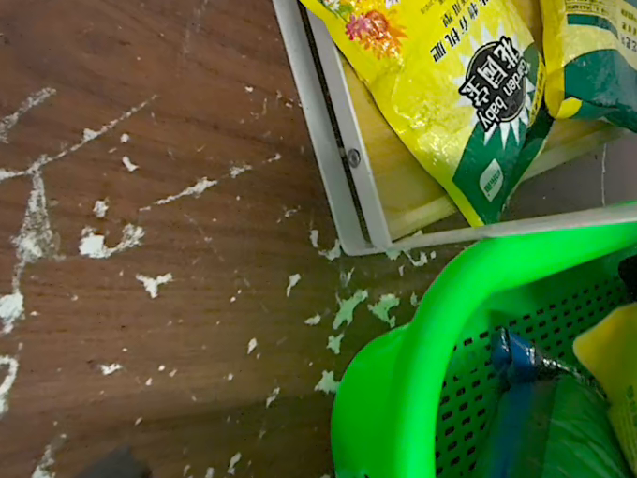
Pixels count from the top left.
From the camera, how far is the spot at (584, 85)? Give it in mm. 304 mm
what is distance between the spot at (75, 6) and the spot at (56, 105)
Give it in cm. 3.6 cm
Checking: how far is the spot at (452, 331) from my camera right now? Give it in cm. 19.4 cm
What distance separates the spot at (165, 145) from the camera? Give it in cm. 25.6 cm
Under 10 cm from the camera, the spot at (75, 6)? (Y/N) N
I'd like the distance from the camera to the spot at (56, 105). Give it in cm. 23.7 cm
